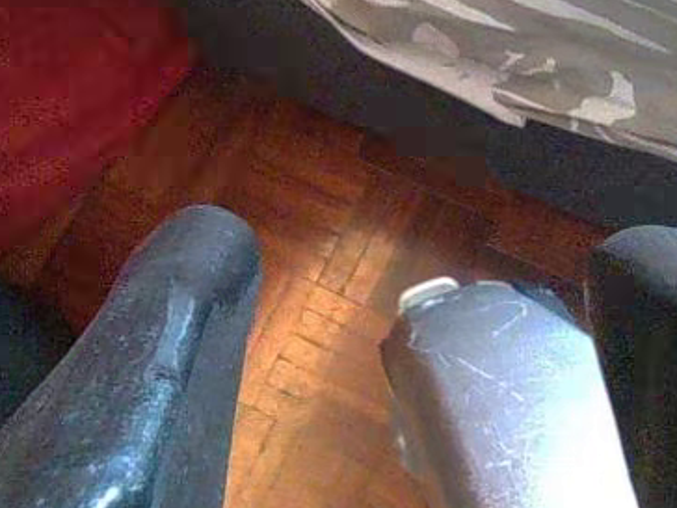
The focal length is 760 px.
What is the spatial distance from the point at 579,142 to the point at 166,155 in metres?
0.41

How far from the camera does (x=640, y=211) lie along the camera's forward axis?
54.6cm

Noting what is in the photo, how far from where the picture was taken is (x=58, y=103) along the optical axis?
0.64 metres

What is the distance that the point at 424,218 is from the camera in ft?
2.22

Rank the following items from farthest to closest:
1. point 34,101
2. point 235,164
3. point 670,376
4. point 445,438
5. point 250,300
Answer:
point 235,164 → point 34,101 → point 445,438 → point 250,300 → point 670,376

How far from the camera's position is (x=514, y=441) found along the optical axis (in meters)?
0.16

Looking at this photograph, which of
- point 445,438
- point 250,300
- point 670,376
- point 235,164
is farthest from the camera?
point 235,164

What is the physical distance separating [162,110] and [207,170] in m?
0.08

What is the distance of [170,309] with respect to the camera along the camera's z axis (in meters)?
0.07

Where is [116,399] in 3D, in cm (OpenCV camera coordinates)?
(-1.8, 1.2, 6.3)

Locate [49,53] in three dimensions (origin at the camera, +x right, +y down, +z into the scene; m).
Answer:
(-0.230, -0.161, 0.600)

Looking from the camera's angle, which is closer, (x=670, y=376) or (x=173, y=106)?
(x=670, y=376)

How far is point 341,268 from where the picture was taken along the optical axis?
0.68 meters

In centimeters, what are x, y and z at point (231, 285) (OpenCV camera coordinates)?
(-1.2, 0.4, 8.6)

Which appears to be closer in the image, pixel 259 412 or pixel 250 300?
pixel 250 300

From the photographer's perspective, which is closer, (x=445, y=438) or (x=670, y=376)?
(x=670, y=376)

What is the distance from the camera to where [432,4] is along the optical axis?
1.372ft

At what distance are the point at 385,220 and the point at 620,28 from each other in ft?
1.10

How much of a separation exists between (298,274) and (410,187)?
13.0 centimetres

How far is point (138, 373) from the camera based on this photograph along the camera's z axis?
0.213 feet

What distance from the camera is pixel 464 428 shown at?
6.52 inches

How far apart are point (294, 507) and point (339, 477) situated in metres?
0.04

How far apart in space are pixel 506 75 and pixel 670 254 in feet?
1.30
